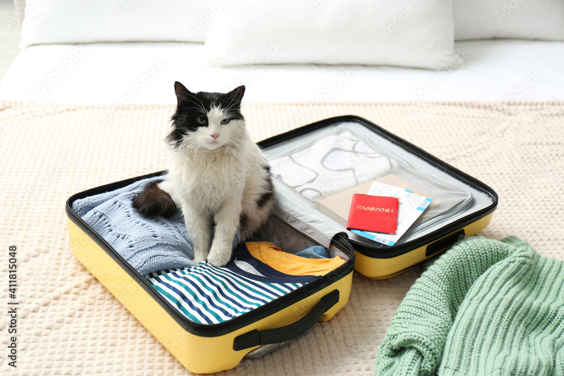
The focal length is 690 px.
Question: Is it the suitcase handle @ <287, 329> or the suitcase lid that's closer to the camera?
Answer: The suitcase handle

Question: What is the maximum extent of the folded clothing @ <229, 285> (feet)? No need to be exact.
Answer: Approximately 1 ft

